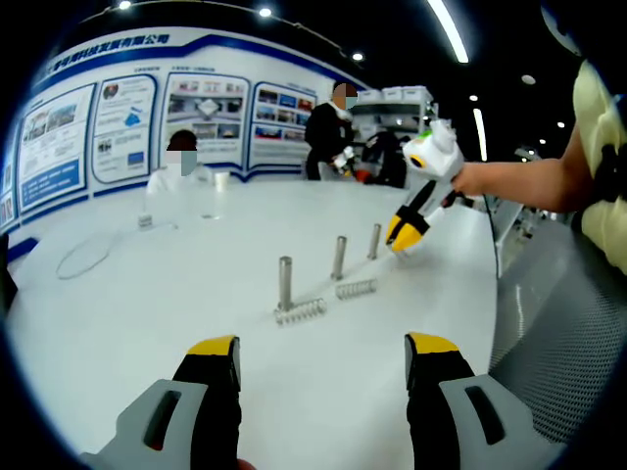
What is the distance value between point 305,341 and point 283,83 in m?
2.79

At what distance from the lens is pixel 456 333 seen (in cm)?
17.6

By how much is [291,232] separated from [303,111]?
261.9cm

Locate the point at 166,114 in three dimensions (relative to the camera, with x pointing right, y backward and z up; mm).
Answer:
(-1479, -1332, 1229)

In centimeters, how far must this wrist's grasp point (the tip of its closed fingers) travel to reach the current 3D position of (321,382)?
5.2

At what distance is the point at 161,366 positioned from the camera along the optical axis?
11.0cm

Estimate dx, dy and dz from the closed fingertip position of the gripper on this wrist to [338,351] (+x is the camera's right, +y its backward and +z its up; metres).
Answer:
(0.015, -0.047, -0.039)

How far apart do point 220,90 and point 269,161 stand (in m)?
1.10

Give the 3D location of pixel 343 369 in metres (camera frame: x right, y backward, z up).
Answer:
(0.021, -0.144, -0.105)

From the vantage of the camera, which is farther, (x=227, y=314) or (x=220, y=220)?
(x=220, y=220)

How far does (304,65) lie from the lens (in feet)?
6.75

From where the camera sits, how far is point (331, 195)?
900 mm

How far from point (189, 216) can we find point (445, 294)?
58.2 centimetres

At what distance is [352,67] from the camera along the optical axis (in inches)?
99.50

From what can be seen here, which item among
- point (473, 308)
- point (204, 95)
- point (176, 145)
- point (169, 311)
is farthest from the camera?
point (204, 95)

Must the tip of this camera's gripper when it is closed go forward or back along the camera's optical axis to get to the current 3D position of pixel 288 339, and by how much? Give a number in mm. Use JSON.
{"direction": "forward", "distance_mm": 55}

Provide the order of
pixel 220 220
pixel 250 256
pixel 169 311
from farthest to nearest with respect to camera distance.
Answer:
pixel 220 220, pixel 250 256, pixel 169 311

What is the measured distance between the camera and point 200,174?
1.13 metres

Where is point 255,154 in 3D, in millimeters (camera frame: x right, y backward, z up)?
(-744, -2246, 1022)

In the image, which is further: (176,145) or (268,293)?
(176,145)

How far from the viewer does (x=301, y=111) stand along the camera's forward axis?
2.38 m

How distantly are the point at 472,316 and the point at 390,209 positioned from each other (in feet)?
1.95

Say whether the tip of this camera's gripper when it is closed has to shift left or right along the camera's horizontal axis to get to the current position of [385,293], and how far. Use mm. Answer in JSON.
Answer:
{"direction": "right", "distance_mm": 83}

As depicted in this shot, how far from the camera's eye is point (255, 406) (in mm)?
104

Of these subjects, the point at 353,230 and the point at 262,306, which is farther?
the point at 353,230

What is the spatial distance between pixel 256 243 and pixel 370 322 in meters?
0.24

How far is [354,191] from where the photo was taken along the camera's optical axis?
108.8 centimetres
